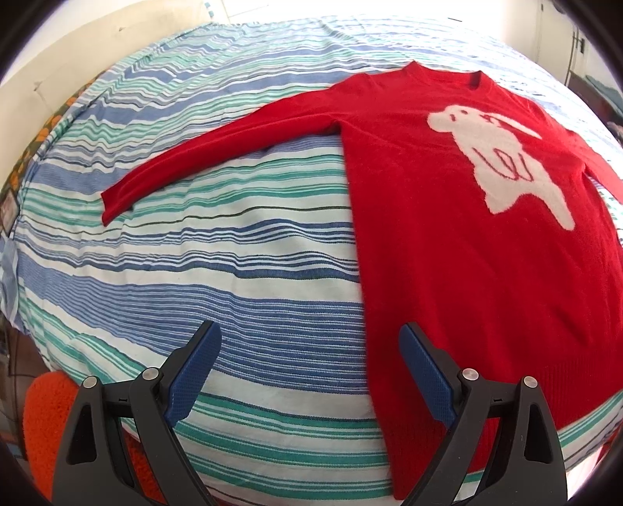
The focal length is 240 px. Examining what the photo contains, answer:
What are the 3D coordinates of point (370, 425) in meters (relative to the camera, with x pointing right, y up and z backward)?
(0.032, -0.087, -0.100)

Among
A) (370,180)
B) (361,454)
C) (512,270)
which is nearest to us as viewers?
(361,454)

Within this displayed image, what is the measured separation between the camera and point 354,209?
0.171m

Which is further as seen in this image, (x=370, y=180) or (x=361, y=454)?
(x=370, y=180)

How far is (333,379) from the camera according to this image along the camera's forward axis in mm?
116

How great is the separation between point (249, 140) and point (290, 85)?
0.173 m

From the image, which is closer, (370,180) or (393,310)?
(393,310)

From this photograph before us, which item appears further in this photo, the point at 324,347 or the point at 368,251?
the point at 368,251

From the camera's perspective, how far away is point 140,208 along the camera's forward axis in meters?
0.229

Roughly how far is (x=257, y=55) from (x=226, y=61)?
0.328ft

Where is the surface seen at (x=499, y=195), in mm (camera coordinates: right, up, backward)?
(163, 53, -153)

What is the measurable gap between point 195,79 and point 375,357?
67.3cm

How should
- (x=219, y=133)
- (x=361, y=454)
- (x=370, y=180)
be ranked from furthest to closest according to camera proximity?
1. (x=219, y=133)
2. (x=370, y=180)
3. (x=361, y=454)

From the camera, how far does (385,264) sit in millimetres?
142

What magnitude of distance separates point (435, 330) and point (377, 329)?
0.109 ft

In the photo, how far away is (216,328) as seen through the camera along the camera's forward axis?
0.361 ft

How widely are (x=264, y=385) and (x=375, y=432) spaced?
66mm

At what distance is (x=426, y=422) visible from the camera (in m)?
0.091

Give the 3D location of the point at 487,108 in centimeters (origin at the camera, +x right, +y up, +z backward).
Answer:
(26.1, 21.8, -22.7)

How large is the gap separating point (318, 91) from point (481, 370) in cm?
36.1

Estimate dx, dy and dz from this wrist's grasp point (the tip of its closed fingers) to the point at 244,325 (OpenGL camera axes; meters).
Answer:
(-0.039, -0.007, -0.008)

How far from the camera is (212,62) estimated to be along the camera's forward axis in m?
0.499

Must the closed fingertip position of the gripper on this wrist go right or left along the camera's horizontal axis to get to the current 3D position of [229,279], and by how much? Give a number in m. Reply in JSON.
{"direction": "left", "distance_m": 0.054}

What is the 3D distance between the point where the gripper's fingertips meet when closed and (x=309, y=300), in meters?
0.015

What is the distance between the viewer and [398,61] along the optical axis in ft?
1.088

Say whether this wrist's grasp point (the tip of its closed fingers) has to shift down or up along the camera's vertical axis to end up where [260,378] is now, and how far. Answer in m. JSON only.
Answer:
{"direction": "down", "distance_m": 0.033}

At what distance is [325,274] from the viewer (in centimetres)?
14.9
